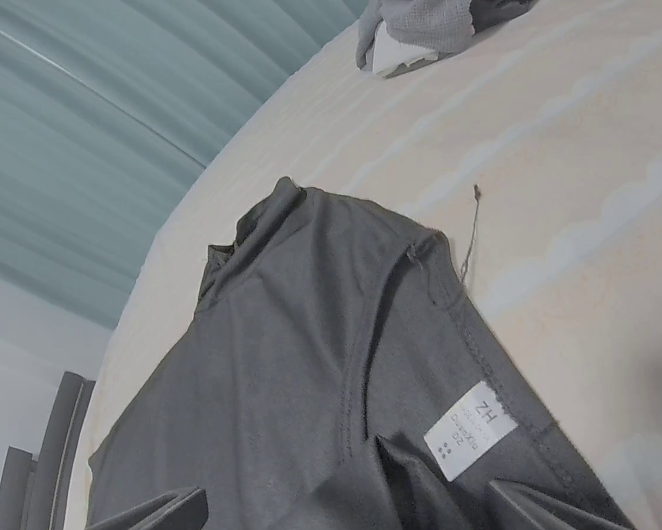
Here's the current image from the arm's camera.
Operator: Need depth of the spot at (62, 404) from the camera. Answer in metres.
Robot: It's 1.522m away.
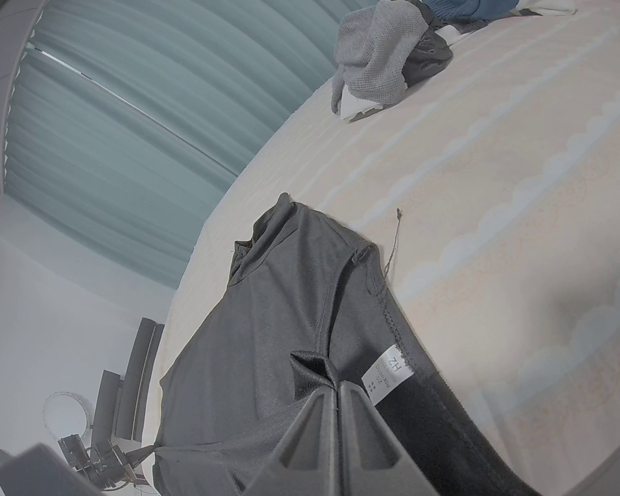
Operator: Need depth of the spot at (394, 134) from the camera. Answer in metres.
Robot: It's 0.216m away.
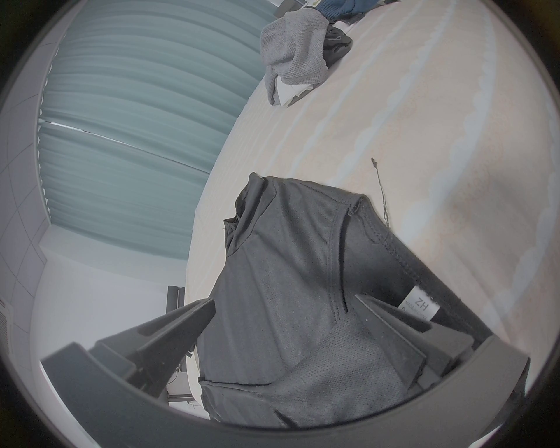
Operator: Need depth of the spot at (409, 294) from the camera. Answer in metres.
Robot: It's 0.066m away.
